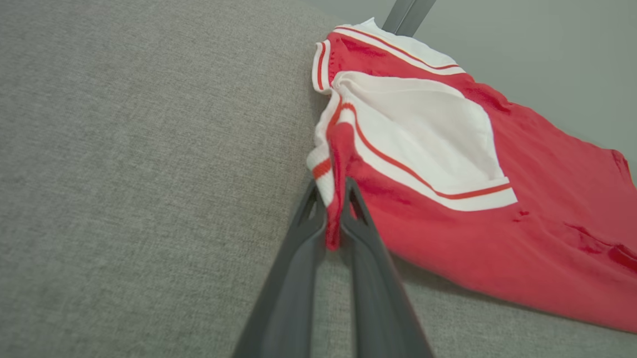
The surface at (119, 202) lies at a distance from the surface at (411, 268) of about 0.149 m.
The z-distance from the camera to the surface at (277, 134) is 0.166 m.
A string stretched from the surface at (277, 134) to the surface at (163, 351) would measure 0.117 m.
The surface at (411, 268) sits 0.150 m from the camera.
